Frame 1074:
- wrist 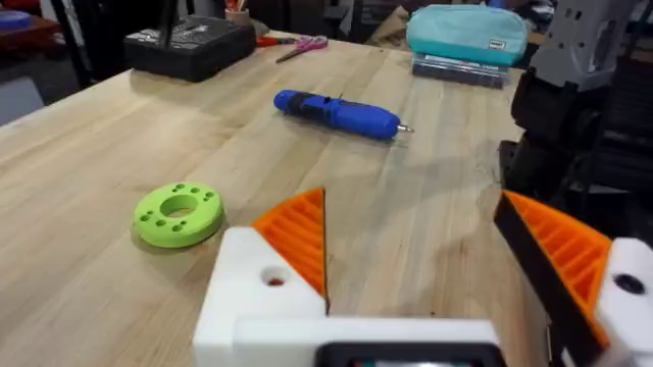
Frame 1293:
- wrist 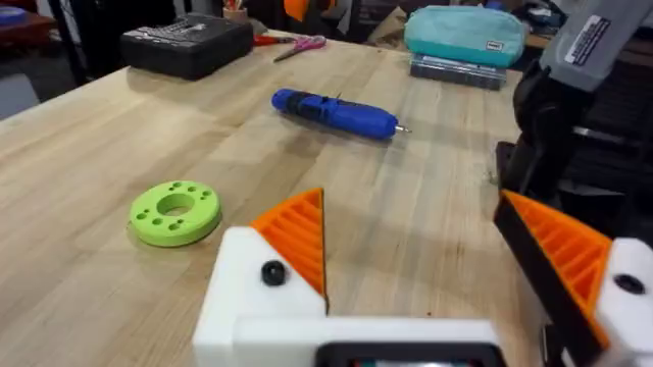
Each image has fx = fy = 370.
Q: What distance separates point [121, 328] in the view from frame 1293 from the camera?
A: 30.0 centimetres from the camera.
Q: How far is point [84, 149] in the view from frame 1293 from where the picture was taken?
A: Estimated at 49.9 centimetres.
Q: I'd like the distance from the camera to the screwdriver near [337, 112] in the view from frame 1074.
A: Somewhere near 56.1 centimetres.
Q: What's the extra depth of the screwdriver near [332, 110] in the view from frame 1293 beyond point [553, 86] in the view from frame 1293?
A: The screwdriver near [332, 110] in the view from frame 1293 is farther by 18.3 centimetres.
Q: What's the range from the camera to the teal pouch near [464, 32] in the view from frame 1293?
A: 74.0 centimetres or so.
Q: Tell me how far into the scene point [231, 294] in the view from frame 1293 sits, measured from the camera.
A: Point [231, 294] in the view from frame 1293 sits about 12.1 centimetres away.
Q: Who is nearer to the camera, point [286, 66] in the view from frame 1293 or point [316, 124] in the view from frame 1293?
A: Point [316, 124] in the view from frame 1293 is nearer the lens.
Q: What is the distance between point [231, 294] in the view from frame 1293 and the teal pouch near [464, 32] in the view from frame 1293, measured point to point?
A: Close to 77.4 centimetres.
